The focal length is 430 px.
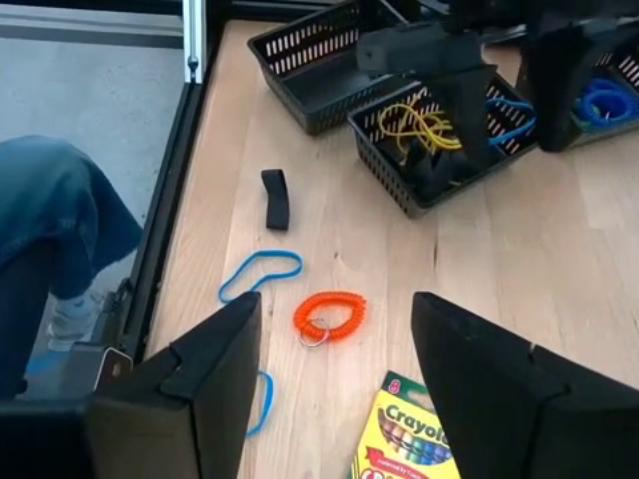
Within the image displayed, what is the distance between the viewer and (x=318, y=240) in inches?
15.28

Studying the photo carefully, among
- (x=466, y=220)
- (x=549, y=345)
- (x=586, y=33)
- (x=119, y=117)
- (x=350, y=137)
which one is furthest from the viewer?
(x=119, y=117)

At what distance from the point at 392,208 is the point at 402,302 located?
0.09 metres

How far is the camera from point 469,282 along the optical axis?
377 millimetres

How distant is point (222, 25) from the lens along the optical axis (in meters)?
0.51

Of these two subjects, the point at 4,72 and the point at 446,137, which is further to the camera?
the point at 4,72

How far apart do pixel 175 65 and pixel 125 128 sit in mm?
325

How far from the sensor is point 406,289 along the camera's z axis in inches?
14.64

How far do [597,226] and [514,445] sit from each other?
41.1 cm

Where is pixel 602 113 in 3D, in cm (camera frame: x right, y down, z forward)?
(29.4, -13.1, 45.8)

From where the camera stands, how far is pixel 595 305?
1.228 feet

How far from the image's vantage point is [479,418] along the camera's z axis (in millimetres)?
77

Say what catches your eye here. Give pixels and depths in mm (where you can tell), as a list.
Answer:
- blue band (260, 272)
- binder clip (274, 197): 392 mm

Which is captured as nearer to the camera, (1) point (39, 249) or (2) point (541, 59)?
(2) point (541, 59)

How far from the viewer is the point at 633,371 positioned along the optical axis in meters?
0.35

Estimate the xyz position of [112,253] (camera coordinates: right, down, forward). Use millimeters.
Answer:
(-402, 27, 822)

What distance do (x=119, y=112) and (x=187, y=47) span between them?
1.19m

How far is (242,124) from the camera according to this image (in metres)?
0.44
